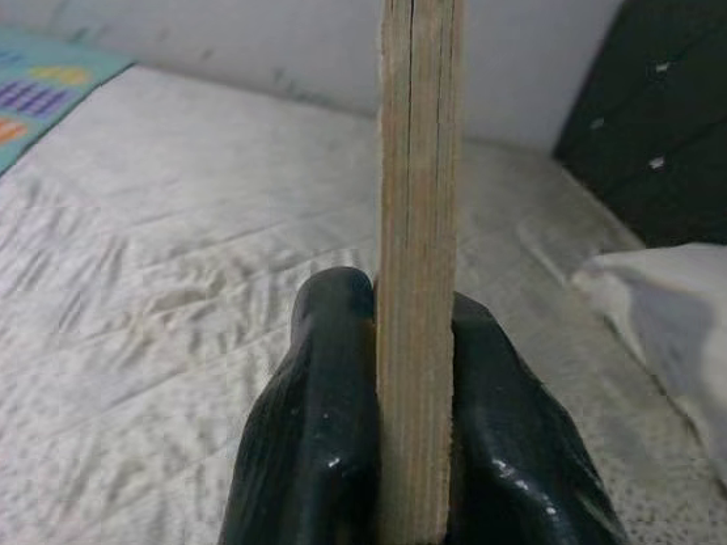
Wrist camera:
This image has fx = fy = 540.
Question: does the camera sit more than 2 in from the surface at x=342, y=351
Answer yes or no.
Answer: yes

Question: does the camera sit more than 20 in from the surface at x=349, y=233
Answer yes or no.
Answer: yes

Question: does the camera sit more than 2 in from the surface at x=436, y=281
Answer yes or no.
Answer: yes

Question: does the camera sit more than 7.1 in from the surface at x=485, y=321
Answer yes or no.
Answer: no

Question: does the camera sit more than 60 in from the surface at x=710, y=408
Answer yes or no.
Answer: no

